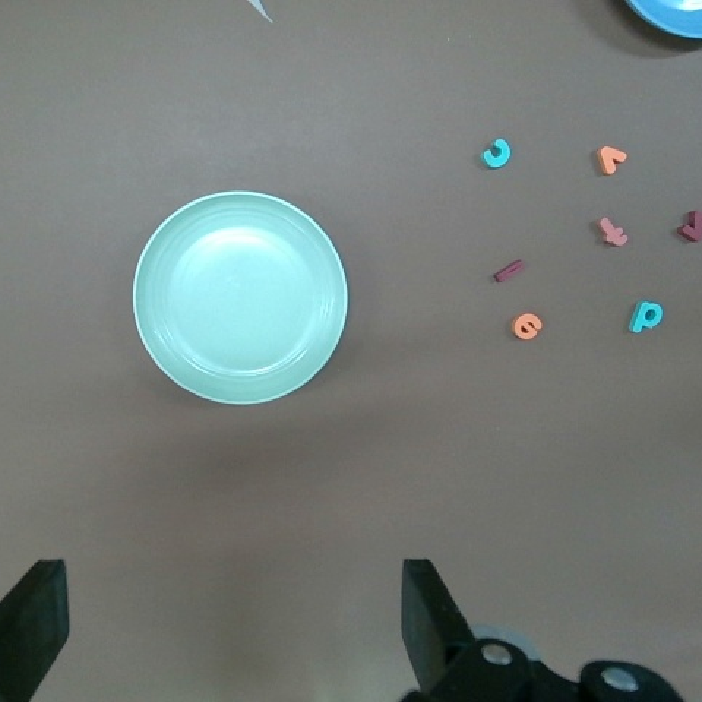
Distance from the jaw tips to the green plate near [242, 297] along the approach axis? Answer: 0.386 metres
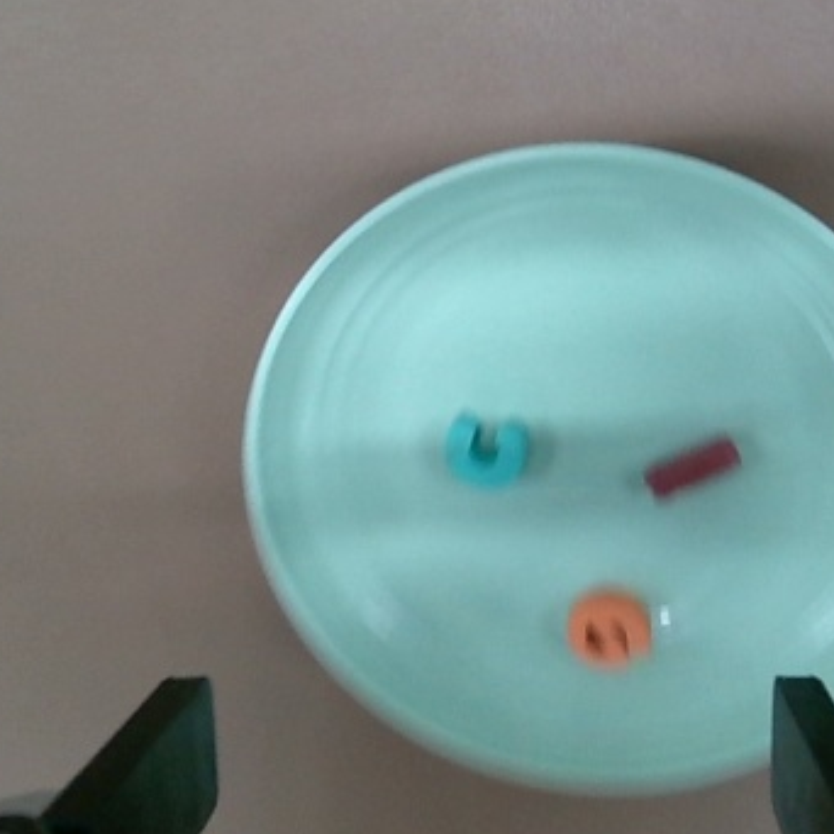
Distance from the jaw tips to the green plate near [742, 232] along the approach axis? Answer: 0.092 metres
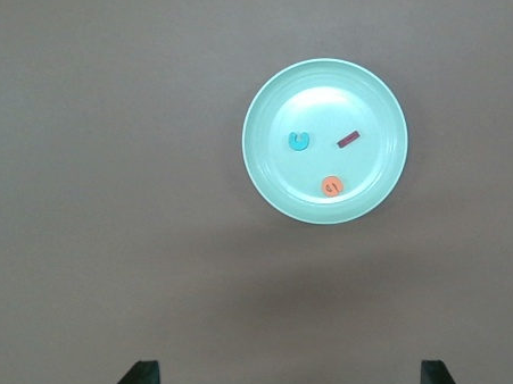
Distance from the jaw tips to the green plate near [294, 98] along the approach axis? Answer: 0.386 metres
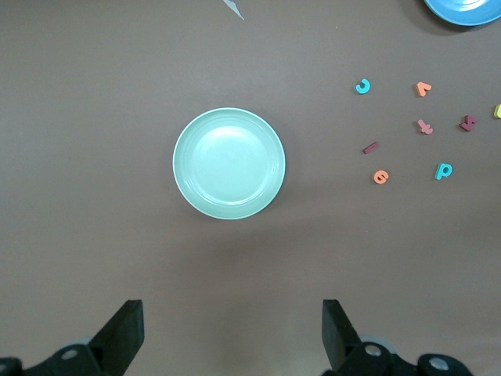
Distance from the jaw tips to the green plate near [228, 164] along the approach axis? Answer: 0.396 metres
